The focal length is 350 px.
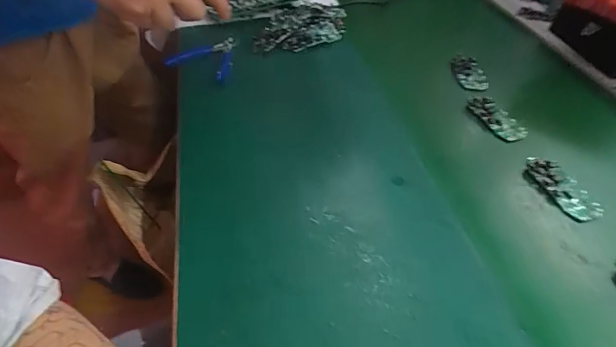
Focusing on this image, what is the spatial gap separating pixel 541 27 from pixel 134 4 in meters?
0.781

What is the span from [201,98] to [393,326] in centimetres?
58.2

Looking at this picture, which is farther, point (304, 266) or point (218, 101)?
point (218, 101)

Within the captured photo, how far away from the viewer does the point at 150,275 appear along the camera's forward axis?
1.066 metres

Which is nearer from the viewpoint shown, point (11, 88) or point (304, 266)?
point (304, 266)

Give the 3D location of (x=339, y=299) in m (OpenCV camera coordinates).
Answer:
(0.029, 0.116, 0.325)

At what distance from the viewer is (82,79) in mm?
561

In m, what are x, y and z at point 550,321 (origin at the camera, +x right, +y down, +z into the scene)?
(0.220, 0.135, 0.320)

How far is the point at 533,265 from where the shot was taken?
1.188 feet

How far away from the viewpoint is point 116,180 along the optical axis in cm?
68.2

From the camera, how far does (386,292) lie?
330 millimetres

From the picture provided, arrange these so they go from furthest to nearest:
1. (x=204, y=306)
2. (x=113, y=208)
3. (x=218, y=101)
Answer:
(x=218, y=101) → (x=113, y=208) → (x=204, y=306)

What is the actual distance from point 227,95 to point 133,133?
30.1 centimetres

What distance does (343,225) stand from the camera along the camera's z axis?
38.1 cm

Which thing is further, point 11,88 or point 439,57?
point 439,57

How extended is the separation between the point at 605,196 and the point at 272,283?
45.5 cm

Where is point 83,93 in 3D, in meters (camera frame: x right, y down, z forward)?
(-0.364, -0.131, 0.572)

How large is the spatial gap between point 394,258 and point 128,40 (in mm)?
676

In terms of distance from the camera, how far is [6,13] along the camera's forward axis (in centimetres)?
37.9

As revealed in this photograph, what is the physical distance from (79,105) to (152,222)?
25.0 cm

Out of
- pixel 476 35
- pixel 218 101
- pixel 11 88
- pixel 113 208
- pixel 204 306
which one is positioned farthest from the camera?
pixel 476 35

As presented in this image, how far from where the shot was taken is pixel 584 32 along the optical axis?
0.648 m

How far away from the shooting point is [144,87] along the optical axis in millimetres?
805
